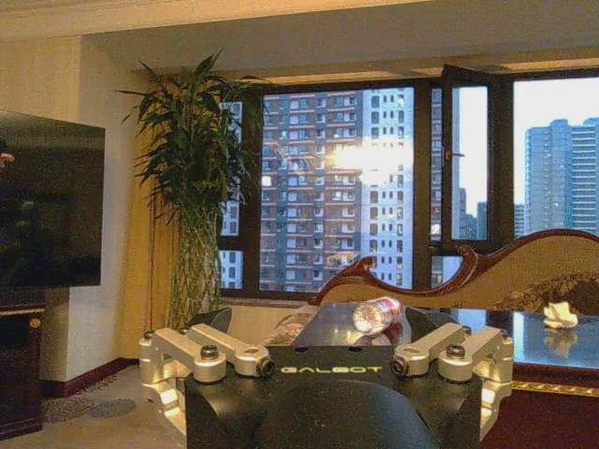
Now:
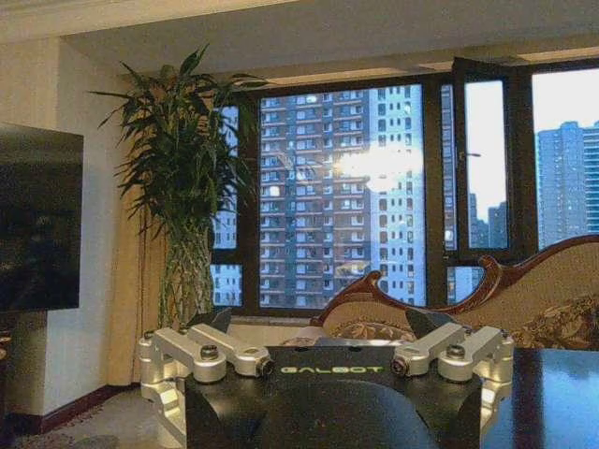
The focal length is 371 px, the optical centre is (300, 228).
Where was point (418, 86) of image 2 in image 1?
[411, 88]
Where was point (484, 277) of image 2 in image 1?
[462, 264]
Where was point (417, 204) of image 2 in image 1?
[408, 197]
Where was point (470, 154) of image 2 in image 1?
[455, 154]
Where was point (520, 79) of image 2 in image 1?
[504, 86]
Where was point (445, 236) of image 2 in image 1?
[432, 228]
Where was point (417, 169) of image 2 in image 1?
[408, 163]
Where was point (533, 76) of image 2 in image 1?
[516, 83]
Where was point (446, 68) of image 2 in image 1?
[437, 74]
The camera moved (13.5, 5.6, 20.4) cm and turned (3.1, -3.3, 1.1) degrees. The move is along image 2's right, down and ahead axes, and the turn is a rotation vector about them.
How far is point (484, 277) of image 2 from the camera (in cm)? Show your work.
Match in image 1: (462, 264)
Lens distortion: small
With the camera's turn undone = (462, 264) rotated by (-3.1, 3.3, -1.1) degrees = (490, 282)
Disparity in x = 490 − 484 = 6 px, too small to triangulate
Estimated depth ≈ 169.0 cm
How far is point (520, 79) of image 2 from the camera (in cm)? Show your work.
Match in image 1: (504, 86)
Lens distortion: small
With the camera's turn undone = (504, 86) rotated by (-3.1, 3.3, -1.1) degrees = (526, 100)
Disparity in y = 100 − 79 = 21 px
Pixels from centre = 100 − 228 = -128 px
Depth = (focal length × move down − pixels from centre × move ahead) / disparity = (371 × 5.6 − (-128) × 20.4) / 21 = (2077.6 − (-2611.2)) / 21 = 4688.8 / 21 = 223.3 cm
